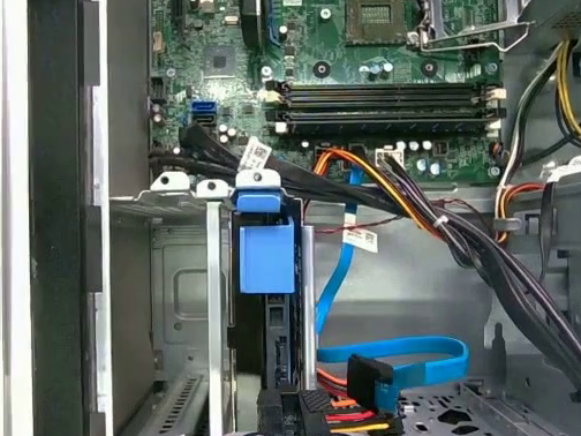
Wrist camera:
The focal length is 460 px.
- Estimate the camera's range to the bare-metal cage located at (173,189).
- Roughly 17.7 centimetres from the viewpoint.
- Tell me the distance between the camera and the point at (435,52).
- 33.0 centimetres, roughly.
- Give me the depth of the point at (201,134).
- 26.6 centimetres or so.
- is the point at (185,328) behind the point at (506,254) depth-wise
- yes
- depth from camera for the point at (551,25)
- Looks like 30.2 centimetres.
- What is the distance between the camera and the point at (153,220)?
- Looks like 32.4 centimetres.
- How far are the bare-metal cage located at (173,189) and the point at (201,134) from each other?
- 9.6 centimetres
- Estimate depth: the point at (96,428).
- Somewhere near 16.1 centimetres.
